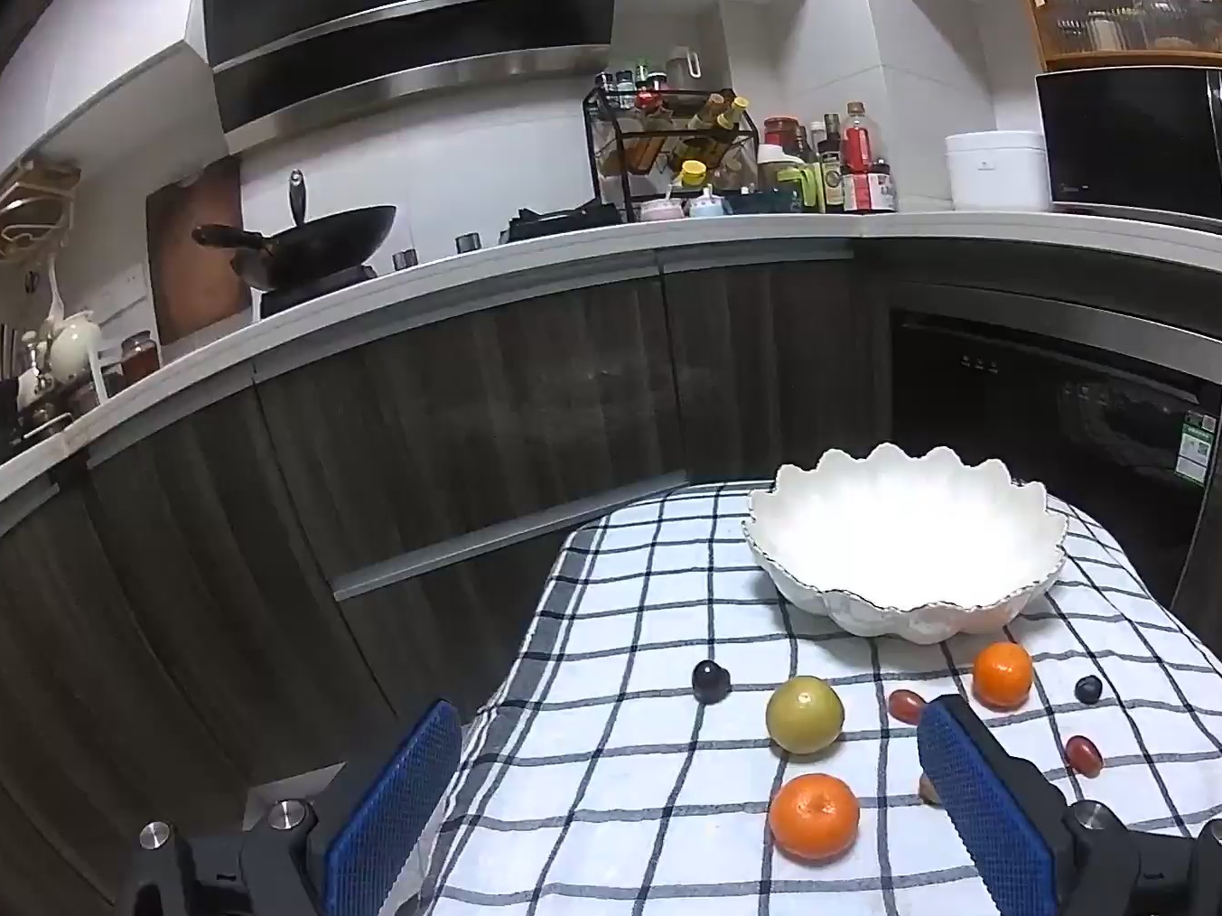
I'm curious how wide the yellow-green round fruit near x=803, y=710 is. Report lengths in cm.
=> 4.7 cm or so.
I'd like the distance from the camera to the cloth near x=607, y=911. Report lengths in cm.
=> Looks like 24.0 cm.
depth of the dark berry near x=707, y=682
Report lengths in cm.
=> It's about 37.1 cm away.
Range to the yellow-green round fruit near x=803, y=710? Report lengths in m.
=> About 0.308 m from the camera.
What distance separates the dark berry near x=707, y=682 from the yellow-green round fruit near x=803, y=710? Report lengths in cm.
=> About 8.3 cm, straight-line.
